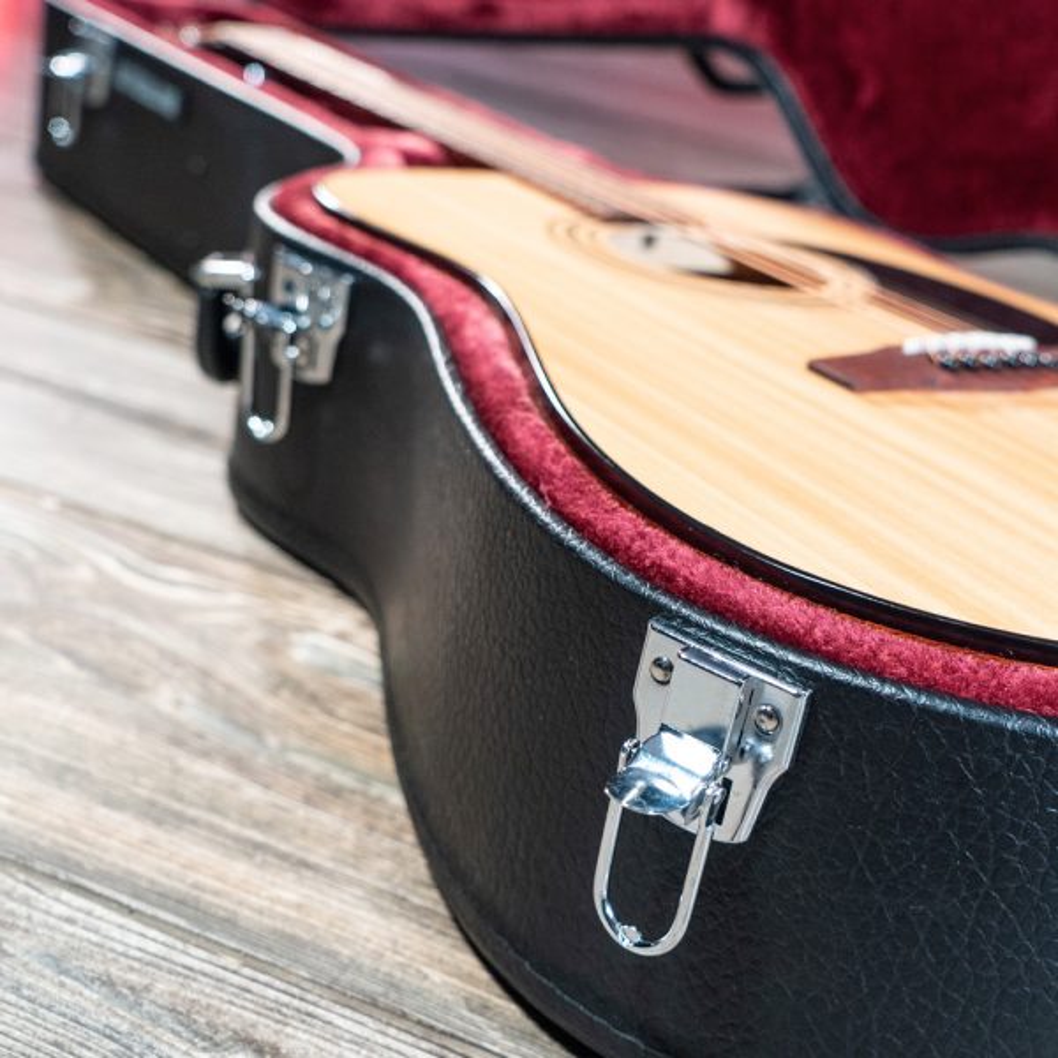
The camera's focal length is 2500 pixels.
- Please tell me the depth of the guitar string at 529,156 as seen from the camera. [m]
- 1.50 m
- I need the length of the sound hole. [m]
- 0.10 m
- Please tell me the depth of the sound hole as seen from the camera. [m]
- 1.30 m
